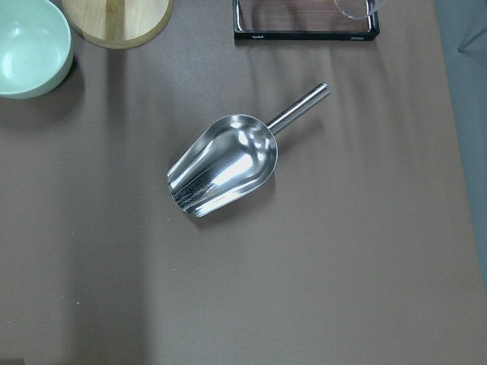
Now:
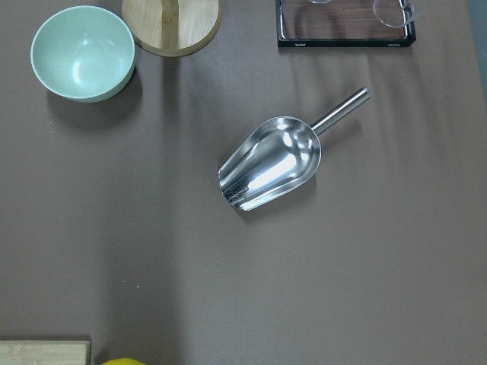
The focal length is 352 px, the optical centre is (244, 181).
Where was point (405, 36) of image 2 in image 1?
[368, 29]
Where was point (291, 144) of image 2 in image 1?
[247, 143]
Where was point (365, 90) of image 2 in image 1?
[325, 85]
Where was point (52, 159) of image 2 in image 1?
out of view
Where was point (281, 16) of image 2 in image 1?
[238, 6]
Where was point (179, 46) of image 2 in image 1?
[126, 37]
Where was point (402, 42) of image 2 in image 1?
[365, 35]
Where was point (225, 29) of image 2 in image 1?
[177, 19]
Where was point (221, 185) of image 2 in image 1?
[171, 188]
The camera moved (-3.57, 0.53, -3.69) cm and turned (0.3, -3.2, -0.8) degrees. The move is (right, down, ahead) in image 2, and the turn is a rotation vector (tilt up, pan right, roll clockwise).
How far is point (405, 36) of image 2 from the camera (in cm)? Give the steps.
In image 1: (368, 29)
Lens distortion: small
Without the rotation = (368, 29) rotated by (-0.3, 3.2, 0.8) degrees = (392, 30)
Disparity in x = 392 - 405 = -13 px
Pixels from centre = 392 - 244 = 148 px
Depth = (focal length * move right - pixels from centre * move ahead) / disparity = (352 * (-3.57) - 148 * (-3.69)) / (-13) = (-1256.64 - (-546.12)) / (-13) = -710.52 / (-13) = 54.7 cm
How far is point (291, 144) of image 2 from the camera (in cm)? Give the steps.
In image 1: (247, 143)
Lens distortion: small
Without the rotation = (247, 143) rotated by (-0.3, 3.2, 0.8) degrees = (267, 145)
Disparity in x = 267 - 291 = -24 px
Pixels from centre = 267 - 244 = 23 px
Depth = (focal length * move right - pixels from centre * move ahead) / disparity = (352 * (-3.57) - 23 * (-3.69)) / (-24) = (-1256.64 - (-84.87)) / (-24) = -1171.77 / (-24) = 48.8 cm
